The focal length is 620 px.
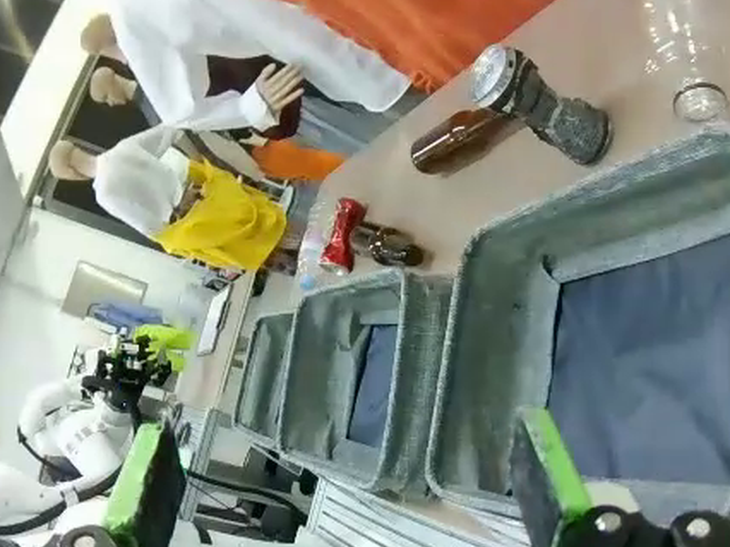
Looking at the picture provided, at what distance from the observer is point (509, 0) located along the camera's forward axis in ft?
2.540

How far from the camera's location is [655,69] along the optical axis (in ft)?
1.585

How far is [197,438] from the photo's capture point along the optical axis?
2466 millimetres

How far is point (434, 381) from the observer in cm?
58.3

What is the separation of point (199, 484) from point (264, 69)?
1736 millimetres

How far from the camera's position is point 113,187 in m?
2.577

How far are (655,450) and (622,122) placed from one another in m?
0.291

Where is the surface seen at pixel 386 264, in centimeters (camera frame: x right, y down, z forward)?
(3.0, -1.2, 88.1)

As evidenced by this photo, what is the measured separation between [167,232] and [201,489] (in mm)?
1137

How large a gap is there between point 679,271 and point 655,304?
30mm

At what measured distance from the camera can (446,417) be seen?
0.490 m

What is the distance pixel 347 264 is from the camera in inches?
40.17

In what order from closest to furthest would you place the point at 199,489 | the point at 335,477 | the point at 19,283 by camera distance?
1. the point at 335,477
2. the point at 199,489
3. the point at 19,283

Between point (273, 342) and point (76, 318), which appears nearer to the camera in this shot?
point (273, 342)

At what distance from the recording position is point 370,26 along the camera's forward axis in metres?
0.888

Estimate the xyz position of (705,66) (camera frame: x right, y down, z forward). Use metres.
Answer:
(0.278, -0.166, 0.434)

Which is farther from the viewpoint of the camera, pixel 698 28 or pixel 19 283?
pixel 19 283

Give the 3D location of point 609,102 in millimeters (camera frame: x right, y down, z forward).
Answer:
(232, -160, 543)

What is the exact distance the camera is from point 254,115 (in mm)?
1338

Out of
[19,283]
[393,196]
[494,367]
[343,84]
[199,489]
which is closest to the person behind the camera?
[494,367]

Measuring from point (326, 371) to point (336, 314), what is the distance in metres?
0.079

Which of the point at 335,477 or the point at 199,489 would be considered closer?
the point at 335,477

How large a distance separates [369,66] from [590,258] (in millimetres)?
895
